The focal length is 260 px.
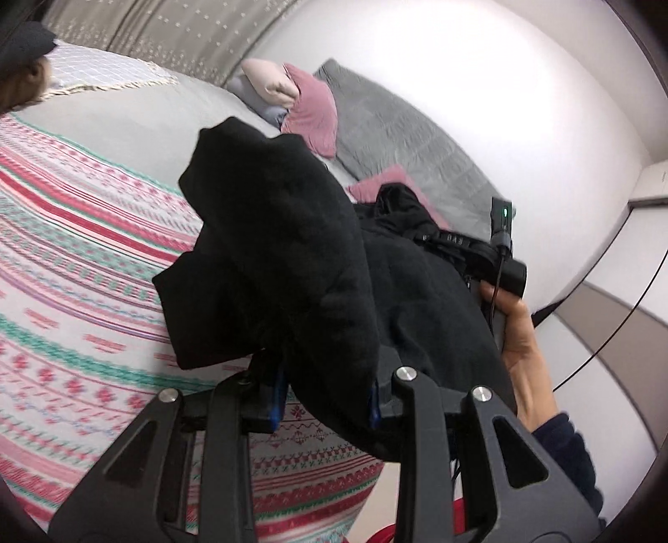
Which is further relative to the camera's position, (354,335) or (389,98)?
(389,98)

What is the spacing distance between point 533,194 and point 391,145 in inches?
38.93

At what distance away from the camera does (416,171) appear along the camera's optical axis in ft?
4.703

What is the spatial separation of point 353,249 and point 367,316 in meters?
0.024

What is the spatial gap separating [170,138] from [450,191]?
144.8 centimetres

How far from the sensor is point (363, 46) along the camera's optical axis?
1465mm

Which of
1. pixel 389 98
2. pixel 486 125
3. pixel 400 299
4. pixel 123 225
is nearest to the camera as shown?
pixel 400 299

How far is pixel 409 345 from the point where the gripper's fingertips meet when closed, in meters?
0.053

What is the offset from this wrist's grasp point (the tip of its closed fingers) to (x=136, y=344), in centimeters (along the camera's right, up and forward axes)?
(-15.4, -3.1, 3.5)

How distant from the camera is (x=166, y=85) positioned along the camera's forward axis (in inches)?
26.84

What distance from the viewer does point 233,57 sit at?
172.0 centimetres

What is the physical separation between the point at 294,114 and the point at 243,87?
0.416m

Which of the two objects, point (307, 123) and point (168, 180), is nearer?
point (168, 180)

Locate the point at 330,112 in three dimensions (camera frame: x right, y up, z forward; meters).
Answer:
(0.044, 0.960, 1.426)

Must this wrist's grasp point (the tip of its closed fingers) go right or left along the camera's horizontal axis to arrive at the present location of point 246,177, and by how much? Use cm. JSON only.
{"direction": "left", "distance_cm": 2.6}

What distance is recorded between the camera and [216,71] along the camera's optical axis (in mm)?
1740

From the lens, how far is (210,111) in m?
0.771

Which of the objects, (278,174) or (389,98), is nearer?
(278,174)

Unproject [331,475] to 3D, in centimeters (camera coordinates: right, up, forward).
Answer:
(0.8, -20.6, 19.1)

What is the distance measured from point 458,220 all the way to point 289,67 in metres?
1.407

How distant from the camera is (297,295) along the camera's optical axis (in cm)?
8.5

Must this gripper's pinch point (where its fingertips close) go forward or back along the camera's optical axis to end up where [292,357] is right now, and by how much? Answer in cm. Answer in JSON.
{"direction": "back", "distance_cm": 3.7}

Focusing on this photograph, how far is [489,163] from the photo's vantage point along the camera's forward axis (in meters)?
1.276

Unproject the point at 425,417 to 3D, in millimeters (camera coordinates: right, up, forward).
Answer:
(29, -42, 59)

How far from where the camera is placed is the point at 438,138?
1375 mm

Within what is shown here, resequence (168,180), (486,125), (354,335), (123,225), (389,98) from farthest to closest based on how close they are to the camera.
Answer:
(389,98), (486,125), (168,180), (123,225), (354,335)
